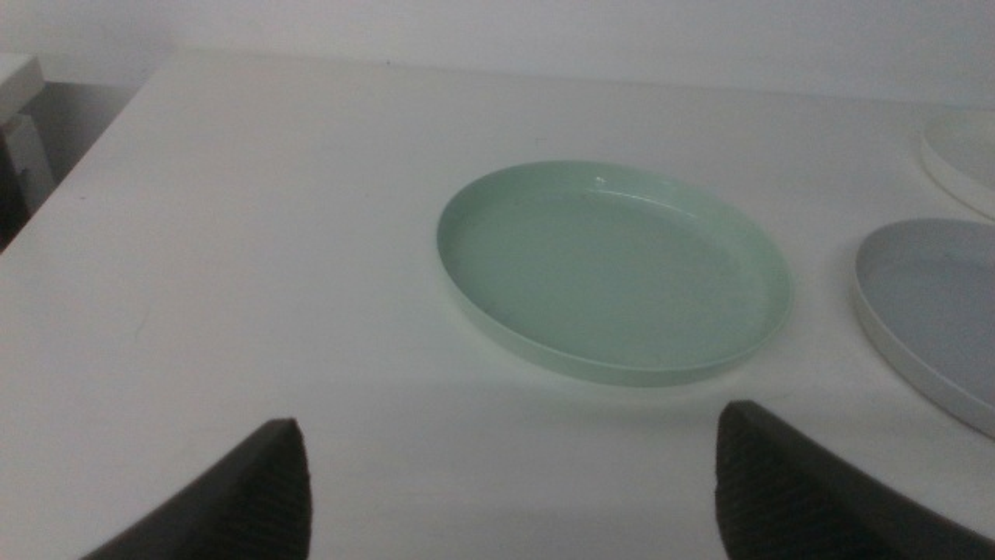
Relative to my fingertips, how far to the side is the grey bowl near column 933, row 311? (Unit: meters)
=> 0.23 meters to the right
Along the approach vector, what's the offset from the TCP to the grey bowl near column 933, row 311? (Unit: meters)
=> 0.24 meters
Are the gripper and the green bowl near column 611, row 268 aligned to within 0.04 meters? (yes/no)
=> no
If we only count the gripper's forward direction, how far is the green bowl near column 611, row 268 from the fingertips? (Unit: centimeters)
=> 26 centimeters
